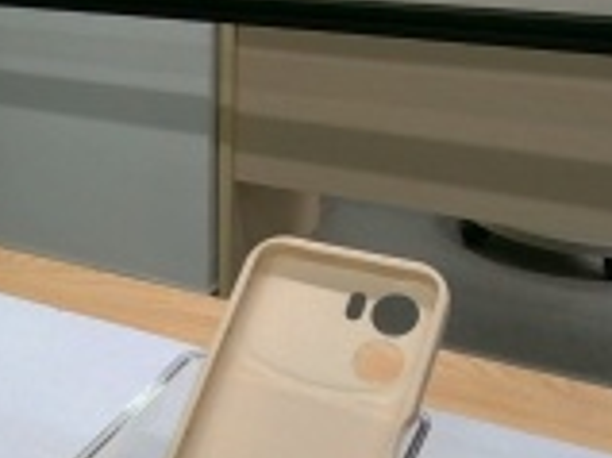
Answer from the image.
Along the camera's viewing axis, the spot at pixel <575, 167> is 142 centimetres out.
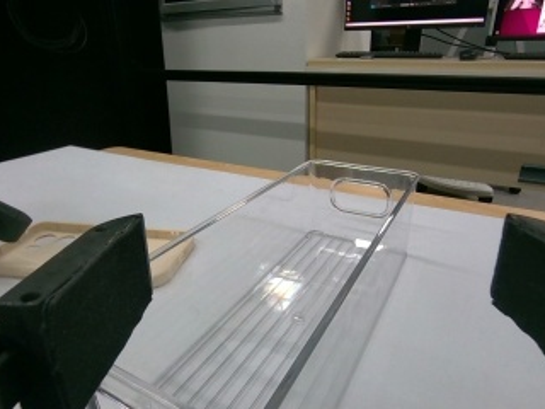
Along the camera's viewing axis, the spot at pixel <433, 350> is 22 centimetres out.
